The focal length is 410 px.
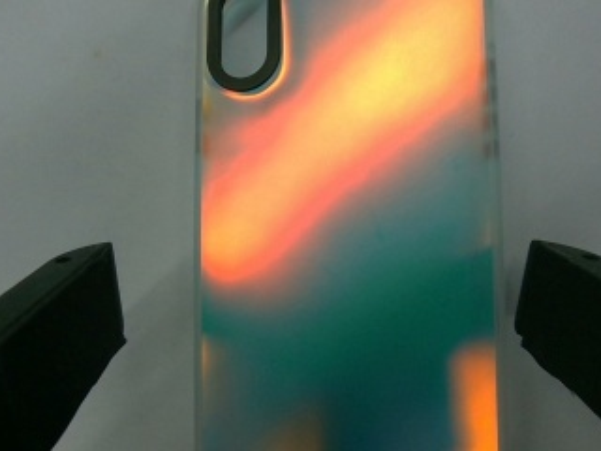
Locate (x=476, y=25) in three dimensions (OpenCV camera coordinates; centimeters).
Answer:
(4.7, -5.3, 11.0)

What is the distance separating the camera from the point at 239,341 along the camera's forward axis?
0.109m

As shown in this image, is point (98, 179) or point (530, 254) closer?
point (530, 254)

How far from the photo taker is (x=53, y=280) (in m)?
0.070

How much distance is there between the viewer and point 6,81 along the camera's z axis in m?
0.125

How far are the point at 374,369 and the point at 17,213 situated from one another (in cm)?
11.4

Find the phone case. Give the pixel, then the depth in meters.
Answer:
(348, 226), 0.109 meters

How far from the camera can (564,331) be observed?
0.248ft

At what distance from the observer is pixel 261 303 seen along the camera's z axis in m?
0.109

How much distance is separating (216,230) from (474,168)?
70 millimetres

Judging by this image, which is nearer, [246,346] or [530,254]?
[530,254]

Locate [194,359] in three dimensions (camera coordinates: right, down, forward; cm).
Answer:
(-2.9, 3.7, 11.1)

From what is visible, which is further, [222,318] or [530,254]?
[222,318]

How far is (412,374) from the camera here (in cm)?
10.4

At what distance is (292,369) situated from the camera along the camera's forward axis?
10.7 centimetres

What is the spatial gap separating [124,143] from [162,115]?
0.046 feet

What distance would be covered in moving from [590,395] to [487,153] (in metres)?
0.060

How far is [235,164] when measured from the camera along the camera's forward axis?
4.47 inches
